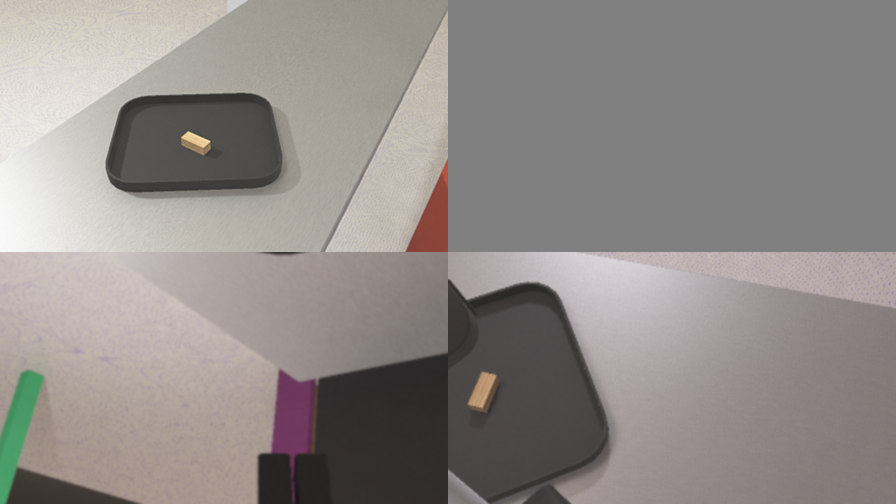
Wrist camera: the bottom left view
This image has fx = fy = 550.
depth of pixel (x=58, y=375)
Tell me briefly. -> The distance from the camera to pixel (x=58, y=375) is 282.8 cm.
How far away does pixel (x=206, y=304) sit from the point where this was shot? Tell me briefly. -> The z-distance from the camera to pixel (x=206, y=304) is 64.8 cm.
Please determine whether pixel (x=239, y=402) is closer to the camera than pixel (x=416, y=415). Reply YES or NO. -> NO
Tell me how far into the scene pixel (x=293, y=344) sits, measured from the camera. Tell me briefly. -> From the viewpoint of this photo, pixel (x=293, y=344) is 71.4 cm away.
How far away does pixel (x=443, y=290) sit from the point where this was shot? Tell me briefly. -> Along the camera's viewing axis, pixel (x=443, y=290) is 55.6 cm out.
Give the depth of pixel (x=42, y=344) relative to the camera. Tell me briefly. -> Pixel (x=42, y=344) appears at a camera distance of 250.0 cm.
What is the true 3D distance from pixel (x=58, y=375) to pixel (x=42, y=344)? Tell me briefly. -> The actual distance between pixel (x=58, y=375) and pixel (x=42, y=344) is close to 35.7 cm.
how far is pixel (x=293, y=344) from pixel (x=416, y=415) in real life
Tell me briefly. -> As the crow flies, pixel (x=416, y=415) to pixel (x=293, y=344) is 20.2 cm.
